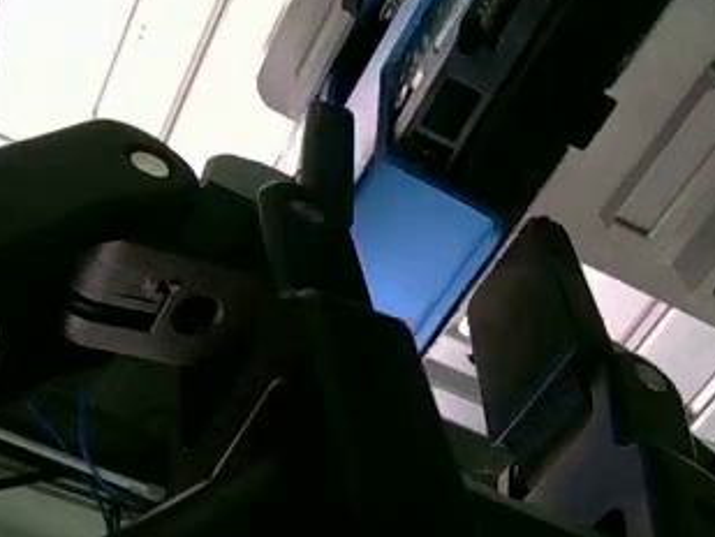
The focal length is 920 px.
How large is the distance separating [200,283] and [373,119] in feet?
0.16

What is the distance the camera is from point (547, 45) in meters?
0.12

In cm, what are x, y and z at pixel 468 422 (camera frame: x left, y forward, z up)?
(-4.2, 35.0, -5.9)

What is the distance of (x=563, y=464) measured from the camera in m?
0.12

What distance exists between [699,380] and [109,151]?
0.29 meters

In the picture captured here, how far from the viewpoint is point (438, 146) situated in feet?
0.43

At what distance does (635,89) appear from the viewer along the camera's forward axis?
273mm

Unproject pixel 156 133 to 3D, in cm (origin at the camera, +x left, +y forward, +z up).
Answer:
(6.5, 29.5, 4.4)

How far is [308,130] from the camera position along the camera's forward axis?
0.14 meters

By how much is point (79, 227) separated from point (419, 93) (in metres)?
0.06

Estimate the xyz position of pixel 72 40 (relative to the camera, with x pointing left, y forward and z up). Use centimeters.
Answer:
(8.7, 28.1, 7.0)

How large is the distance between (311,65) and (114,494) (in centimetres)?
103.9

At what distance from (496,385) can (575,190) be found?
166 mm

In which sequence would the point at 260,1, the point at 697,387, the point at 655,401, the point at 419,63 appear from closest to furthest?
the point at 655,401 < the point at 419,63 < the point at 260,1 < the point at 697,387

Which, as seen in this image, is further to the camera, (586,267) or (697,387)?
(697,387)

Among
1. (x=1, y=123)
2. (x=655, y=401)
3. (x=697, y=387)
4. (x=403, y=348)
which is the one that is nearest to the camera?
(x=403, y=348)

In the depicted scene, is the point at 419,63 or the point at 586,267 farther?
the point at 586,267

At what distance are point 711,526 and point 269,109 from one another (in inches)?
8.82

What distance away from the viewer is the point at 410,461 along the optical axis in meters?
0.08

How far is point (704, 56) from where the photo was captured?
26.9 cm

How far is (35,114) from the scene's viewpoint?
29.3cm

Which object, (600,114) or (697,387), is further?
(697,387)

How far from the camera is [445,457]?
0.267 feet
